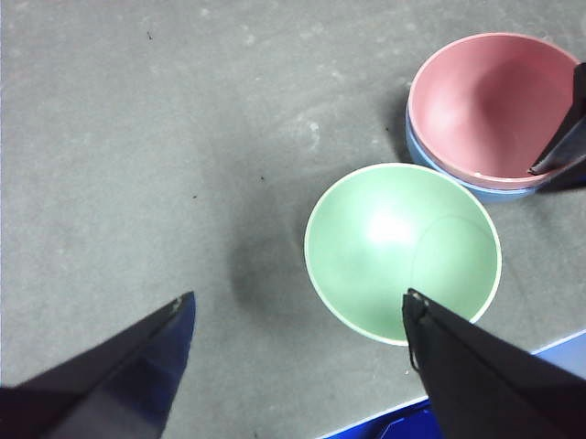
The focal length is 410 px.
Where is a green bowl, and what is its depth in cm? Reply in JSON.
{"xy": [394, 228], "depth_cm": 38.6}
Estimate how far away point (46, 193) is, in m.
0.451
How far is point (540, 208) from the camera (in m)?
0.402
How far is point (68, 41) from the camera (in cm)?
53.8
